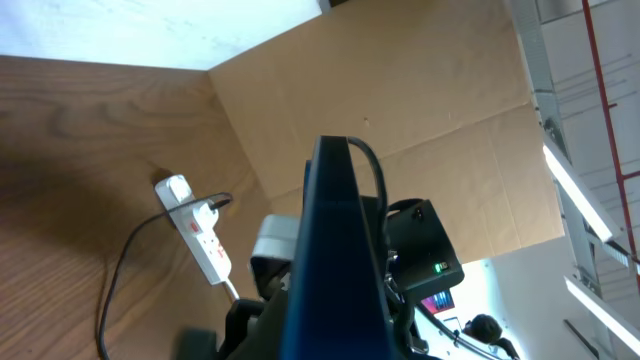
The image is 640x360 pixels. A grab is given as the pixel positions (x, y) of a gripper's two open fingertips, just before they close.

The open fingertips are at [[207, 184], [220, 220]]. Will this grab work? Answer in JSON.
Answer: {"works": true}

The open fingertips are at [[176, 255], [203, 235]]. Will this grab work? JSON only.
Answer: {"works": false, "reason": "slips"}

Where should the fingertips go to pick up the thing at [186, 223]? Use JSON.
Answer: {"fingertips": [[210, 185], [218, 221]]}

